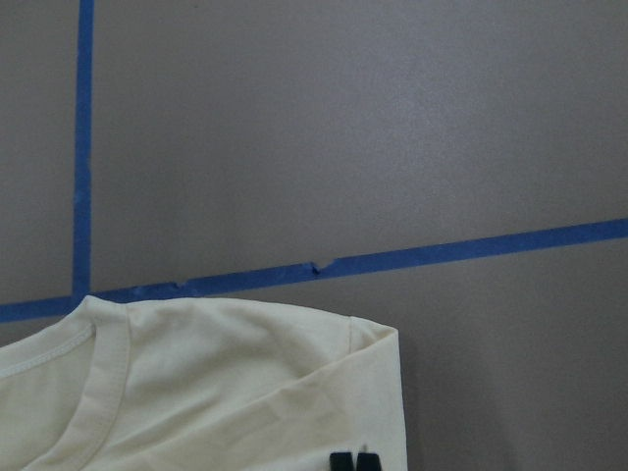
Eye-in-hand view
In the depth comparison of the spot at (531, 246) and the spot at (250, 19), the closer one is the spot at (531, 246).
Between the spot at (211, 108) and the shoulders at pixel (363, 344), the one that comes first in depth is the shoulders at pixel (363, 344).
Of the spot at (563, 236) and the spot at (474, 48), the one in front from the camera's view is the spot at (563, 236).
The spot at (518, 263) has a depth from the camera of 236 mm.
Relative to the camera, the spot at (222, 233) sits at a depth of 250 mm.
